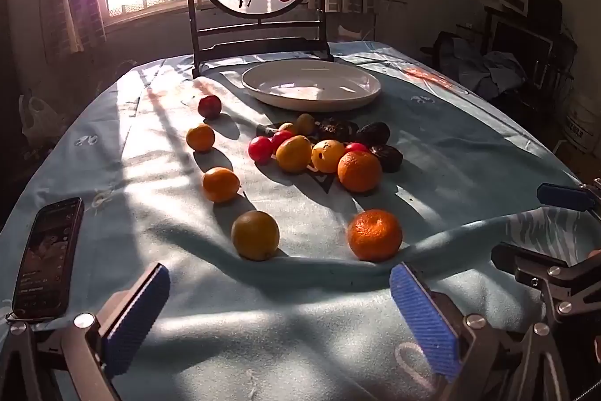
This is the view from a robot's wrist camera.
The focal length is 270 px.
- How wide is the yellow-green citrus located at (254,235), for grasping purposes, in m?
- Approx. 0.038 m
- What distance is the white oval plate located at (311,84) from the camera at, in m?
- Approx. 0.514 m
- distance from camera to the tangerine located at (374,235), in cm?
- Approx. 19.4 cm
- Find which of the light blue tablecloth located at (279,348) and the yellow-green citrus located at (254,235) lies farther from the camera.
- The yellow-green citrus
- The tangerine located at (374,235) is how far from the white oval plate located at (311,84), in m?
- Approx. 0.399 m
